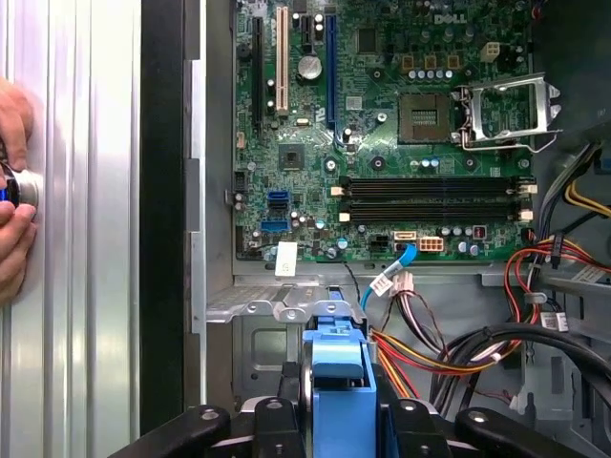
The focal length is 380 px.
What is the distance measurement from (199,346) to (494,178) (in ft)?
0.851

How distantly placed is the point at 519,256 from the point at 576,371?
4.36 inches

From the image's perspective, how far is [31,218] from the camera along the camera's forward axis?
341mm

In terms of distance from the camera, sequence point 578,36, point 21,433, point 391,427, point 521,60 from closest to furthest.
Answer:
point 391,427 < point 578,36 < point 521,60 < point 21,433

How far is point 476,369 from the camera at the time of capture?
258mm

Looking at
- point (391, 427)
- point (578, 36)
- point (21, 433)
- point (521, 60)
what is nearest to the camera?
point (391, 427)

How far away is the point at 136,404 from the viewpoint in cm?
33.5

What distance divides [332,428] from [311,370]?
20 mm

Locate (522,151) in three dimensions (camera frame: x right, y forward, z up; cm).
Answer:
(17.7, 30.6, 6.8)

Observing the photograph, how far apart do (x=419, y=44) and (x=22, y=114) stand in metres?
0.351

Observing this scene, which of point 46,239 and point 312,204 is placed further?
point 46,239

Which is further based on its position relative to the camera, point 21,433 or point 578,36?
point 21,433

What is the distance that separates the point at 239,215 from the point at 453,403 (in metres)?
0.239

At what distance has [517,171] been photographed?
30.7cm

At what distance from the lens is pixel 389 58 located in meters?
0.312

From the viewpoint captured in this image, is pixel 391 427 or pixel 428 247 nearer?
pixel 391 427

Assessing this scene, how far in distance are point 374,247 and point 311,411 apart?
19.9 cm

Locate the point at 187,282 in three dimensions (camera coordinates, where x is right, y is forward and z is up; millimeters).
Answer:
(-51, 162, -21)

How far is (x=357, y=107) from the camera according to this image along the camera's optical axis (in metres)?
0.314

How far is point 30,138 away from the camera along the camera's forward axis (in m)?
0.344

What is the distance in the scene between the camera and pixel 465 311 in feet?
1.042

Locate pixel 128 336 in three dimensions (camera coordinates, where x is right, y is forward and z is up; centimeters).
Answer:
(-15.9, 33.7, -9.2)

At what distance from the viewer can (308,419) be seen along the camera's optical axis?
12.1 cm
